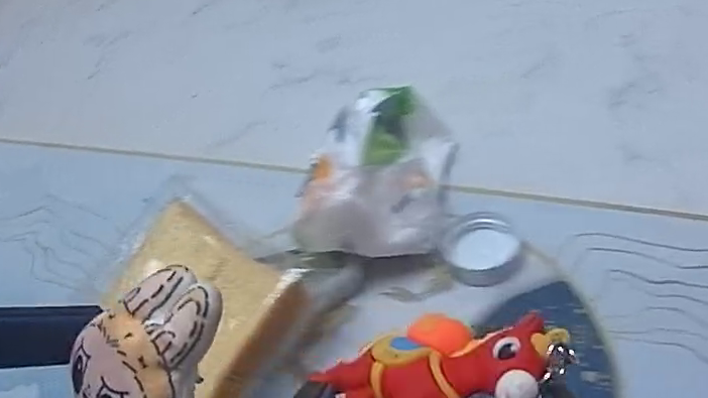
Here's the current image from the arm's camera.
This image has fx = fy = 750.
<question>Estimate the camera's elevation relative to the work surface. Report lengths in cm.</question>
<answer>29.7</answer>
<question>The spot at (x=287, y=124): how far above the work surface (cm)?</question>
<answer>0.0</answer>
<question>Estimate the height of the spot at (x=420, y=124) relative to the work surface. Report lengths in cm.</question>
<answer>2.1</answer>
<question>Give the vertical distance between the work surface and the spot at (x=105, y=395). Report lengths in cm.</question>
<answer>15.0</answer>
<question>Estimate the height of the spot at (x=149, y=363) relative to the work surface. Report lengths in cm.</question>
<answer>15.5</answer>
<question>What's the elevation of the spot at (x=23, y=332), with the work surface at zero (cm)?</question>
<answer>15.6</answer>
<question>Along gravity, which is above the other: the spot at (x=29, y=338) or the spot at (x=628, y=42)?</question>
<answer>spot at (x=29, y=338)</answer>
